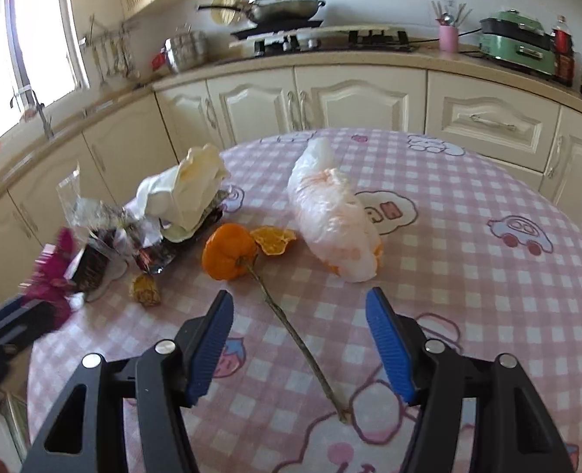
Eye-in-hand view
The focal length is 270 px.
spatial distance the surface at [118, 344] to the surface at [171, 263] ... 85 mm
distance camera to the surface at [171, 263] ... 214 mm
the surface at [332, 155] camera distance ... 195 mm
closer: the surface at [496, 156] or the surface at [478, 92] ... The surface at [478, 92]
depth to the surface at [118, 344] ... 158 mm
